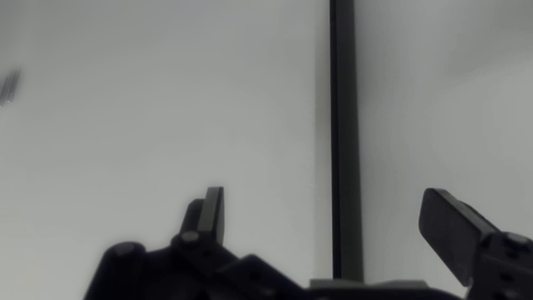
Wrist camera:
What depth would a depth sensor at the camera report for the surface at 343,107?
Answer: 252 mm
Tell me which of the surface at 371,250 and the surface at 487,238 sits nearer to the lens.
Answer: the surface at 487,238
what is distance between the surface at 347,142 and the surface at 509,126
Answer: 87 mm
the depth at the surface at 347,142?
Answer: 242 mm
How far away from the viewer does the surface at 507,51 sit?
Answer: 200 mm
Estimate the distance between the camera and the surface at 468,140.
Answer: 199 mm
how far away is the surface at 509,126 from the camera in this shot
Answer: 190 mm
